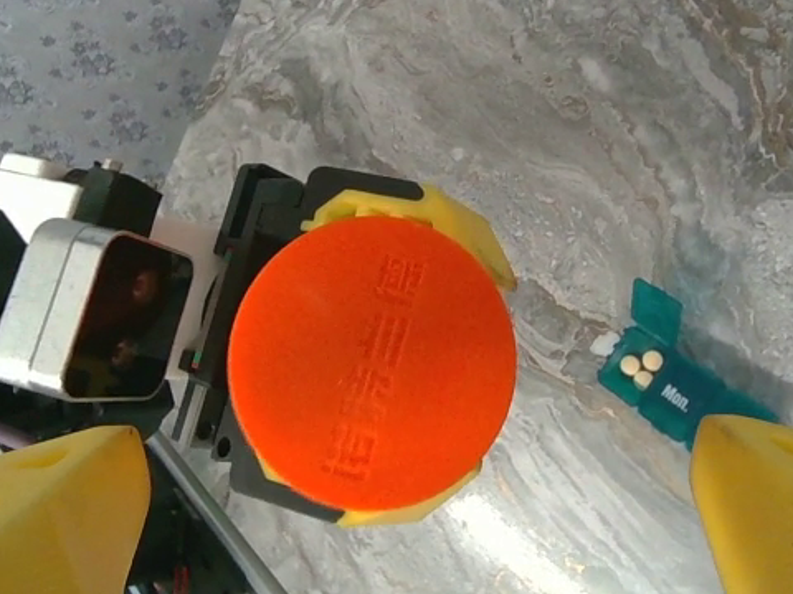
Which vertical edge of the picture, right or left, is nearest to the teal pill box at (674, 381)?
Right.
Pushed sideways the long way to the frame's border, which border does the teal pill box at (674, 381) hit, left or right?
Left.
